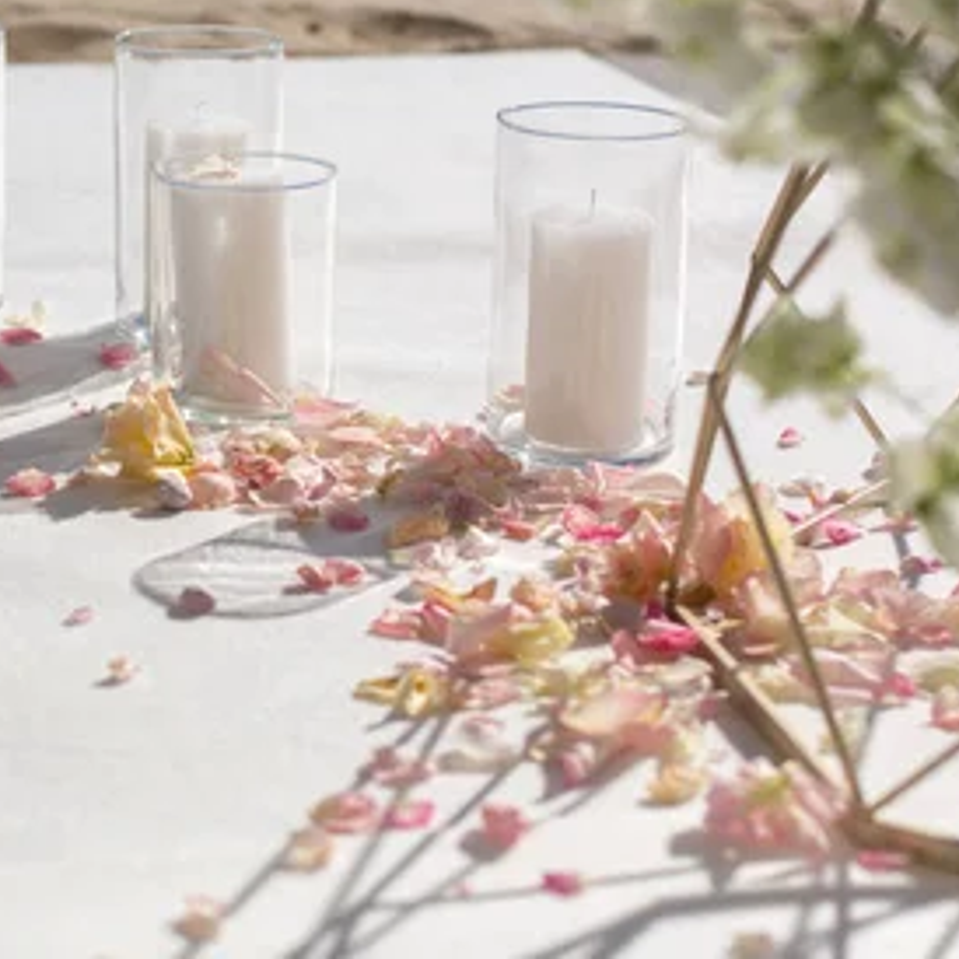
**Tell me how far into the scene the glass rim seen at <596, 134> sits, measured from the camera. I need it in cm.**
About 213.6 centimeters.

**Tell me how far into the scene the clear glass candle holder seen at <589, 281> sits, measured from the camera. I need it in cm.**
About 210.0 centimeters.

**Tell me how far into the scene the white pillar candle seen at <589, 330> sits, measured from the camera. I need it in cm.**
About 209.9 centimeters.

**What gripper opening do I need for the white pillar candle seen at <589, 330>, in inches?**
About 2.6 inches.

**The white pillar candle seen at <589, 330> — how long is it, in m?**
About 0.132 meters.

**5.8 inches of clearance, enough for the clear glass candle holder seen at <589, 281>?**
Yes.

